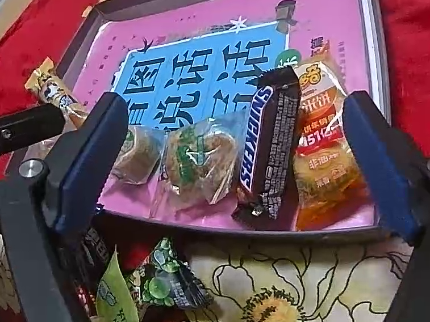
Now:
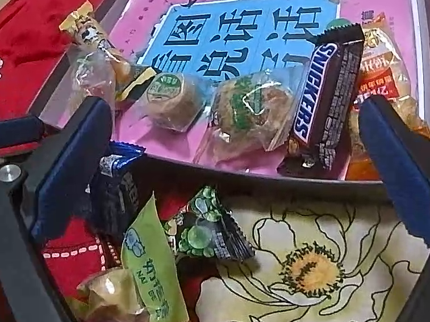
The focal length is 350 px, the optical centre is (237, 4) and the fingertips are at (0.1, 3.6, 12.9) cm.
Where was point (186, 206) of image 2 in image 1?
[146, 258]
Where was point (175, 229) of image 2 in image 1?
[139, 280]
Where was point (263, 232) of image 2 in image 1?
[223, 279]
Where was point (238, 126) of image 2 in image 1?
[185, 178]
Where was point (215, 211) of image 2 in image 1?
[172, 262]
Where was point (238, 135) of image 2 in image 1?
[187, 187]
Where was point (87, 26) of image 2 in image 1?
[48, 83]
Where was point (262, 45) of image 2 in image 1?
[213, 86]
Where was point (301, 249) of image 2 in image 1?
[260, 294]
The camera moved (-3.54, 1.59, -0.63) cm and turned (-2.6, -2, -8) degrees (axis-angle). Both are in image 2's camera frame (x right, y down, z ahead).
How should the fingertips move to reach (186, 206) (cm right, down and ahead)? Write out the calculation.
In image 1: (146, 258)
Lens distortion: too large to triangulate
Depth by eye ≈ 16.6 cm
Right of the camera ≈ -2.8 cm
Down from the camera ≈ 11.0 cm
Offset = (right, down, depth) - fingertips = (-2.8, 11.0, 16.6) - (0.1, 3.6, 12.9) = (-2.9, 7.4, 3.7) cm
Between the fingers? no
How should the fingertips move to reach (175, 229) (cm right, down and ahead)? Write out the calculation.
In image 1: (139, 280)
Lens distortion: too large to triangulate
Depth by eye ≈ 15.5 cm
Right of the camera ≈ -3.3 cm
Down from the camera ≈ 11.9 cm
Offset = (right, down, depth) - fingertips = (-3.3, 11.9, 15.5) - (0.1, 3.6, 12.9) = (-3.4, 8.3, 2.6) cm
Between the fingers? no
